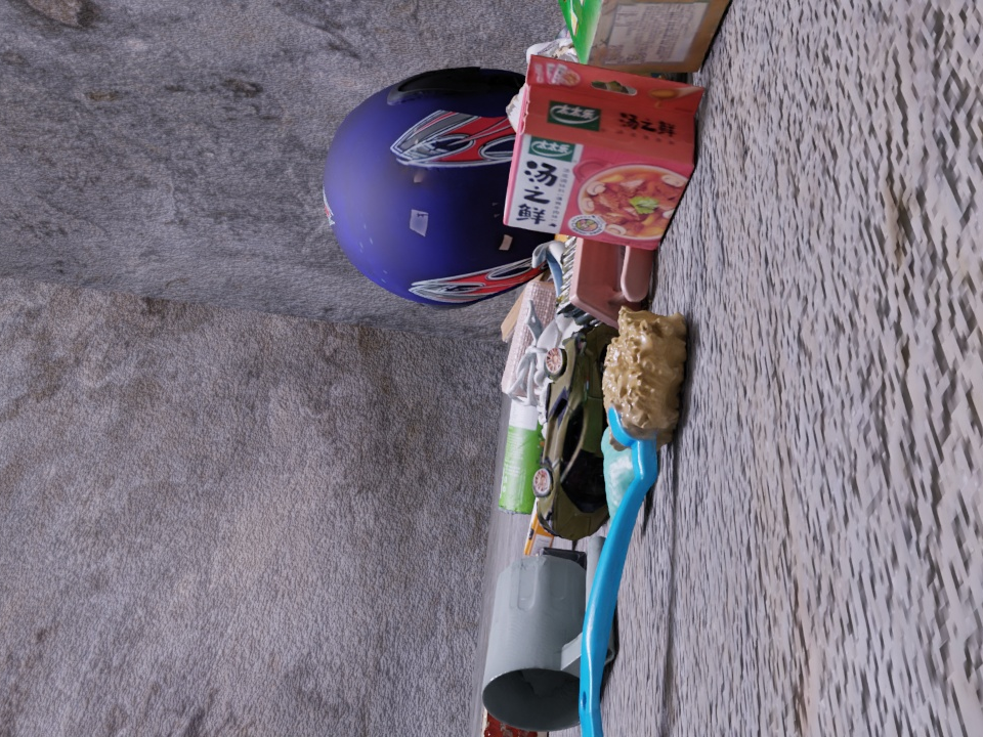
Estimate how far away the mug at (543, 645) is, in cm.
69.6
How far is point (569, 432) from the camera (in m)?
0.659
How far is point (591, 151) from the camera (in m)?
0.600
